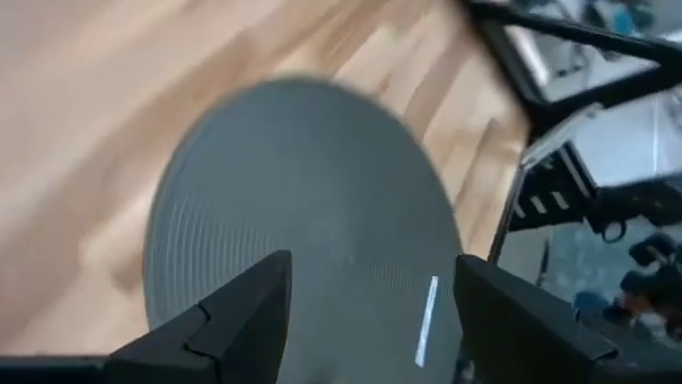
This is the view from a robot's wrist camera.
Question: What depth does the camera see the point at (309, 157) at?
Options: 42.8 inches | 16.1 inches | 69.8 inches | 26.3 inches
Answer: 16.1 inches

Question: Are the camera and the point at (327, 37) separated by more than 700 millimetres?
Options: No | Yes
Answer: No

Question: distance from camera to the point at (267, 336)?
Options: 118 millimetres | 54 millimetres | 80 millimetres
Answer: 80 millimetres

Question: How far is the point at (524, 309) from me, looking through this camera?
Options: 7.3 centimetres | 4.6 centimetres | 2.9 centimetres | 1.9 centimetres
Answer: 7.3 centimetres

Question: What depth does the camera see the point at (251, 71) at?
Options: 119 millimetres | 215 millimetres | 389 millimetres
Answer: 389 millimetres

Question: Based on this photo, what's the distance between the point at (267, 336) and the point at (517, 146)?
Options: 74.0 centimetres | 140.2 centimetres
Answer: 74.0 centimetres

